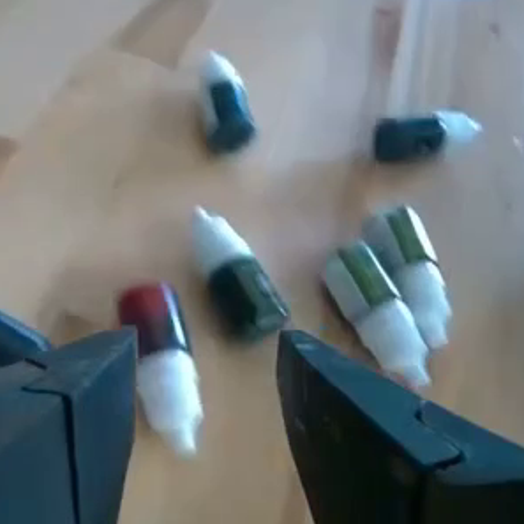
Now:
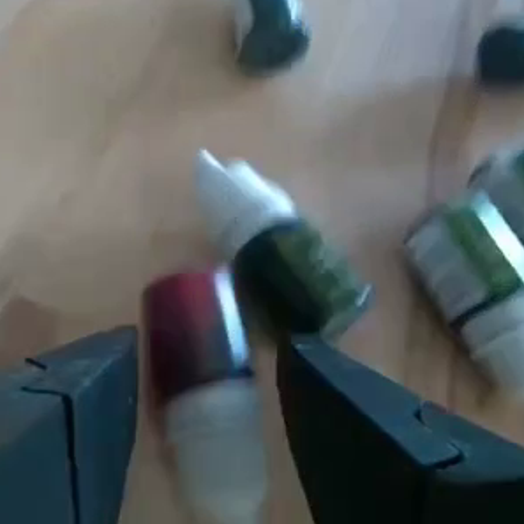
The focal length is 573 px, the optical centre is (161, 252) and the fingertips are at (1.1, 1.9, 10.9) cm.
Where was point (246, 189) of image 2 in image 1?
[221, 234]
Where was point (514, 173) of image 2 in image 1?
[387, 225]
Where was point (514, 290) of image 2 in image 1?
[383, 301]
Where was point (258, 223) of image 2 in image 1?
[225, 258]
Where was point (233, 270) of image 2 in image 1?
[206, 290]
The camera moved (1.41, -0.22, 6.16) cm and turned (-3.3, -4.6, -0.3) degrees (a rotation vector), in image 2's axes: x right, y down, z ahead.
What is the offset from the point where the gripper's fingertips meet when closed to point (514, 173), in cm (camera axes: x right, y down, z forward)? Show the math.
Match in image 1: (387, 225)
Lens distortion: small
Corrected for the turn = (387, 225) rotated by (3.3, 4.6, 0.3) degrees = (443, 192)
Parallax in x = 443 − 514 = -71 px
Pixels from centre = 443 − 161 = 282 px
Depth = (focal length × move right − pixels from centre × move ahead) / parallax = (573 × 1.41 − 282 × 6.16) / (-71) = (807.93 − 1737.12) / (-71) = -929.19 / (-71) = 13.1 cm
Right of the camera = (x − centre x) × depth / focal length = (514 − 161) × 13.1 / 573 = 8.1 cm
Down from the camera = (y − centre y) × depth / focal length = (173 − 252) × 13.1 / 573 = -1.8 cm
From the fingertips = (right, down, depth) − fingertips = (8.1, -1.8, 13.1) − (1.1, 1.9, 10.9) = (7.0, -3.7, 2.2) cm
Between the fingers? no
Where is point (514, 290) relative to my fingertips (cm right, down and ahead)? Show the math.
Match in image 1: (383, 301)
Lens distortion: small
Corrected for the turn = (383, 301) rotated by (3.3, 4.6, 0.3) degrees = (437, 270)
Parallax in x = 437 − 514 = -77 px
Pixels from centre = 437 − 161 = 276 px
Depth = (focal length × move right − pixels from centre × move ahead) / parallax = (573 × 1.41 − 276 × 6.16) / (-77) = (807.93 − 1700.16) / (-77) = -892.23 / (-77) = 11.6 cm
Right of the camera = (x − centre x) × depth / focal length = (514 − 161) × 11.6 / 573 = 7.1 cm
Down from the camera = (y − centre y) × depth / focal length = (290 − 252) × 11.6 / 573 = 0.8 cm
From the fingertips = (right, down, depth) − fingertips = (7.1, 0.8, 11.6) − (1.1, 1.9, 10.9) = (6.0, -1.1, 0.7) cm
Between the fingers? no
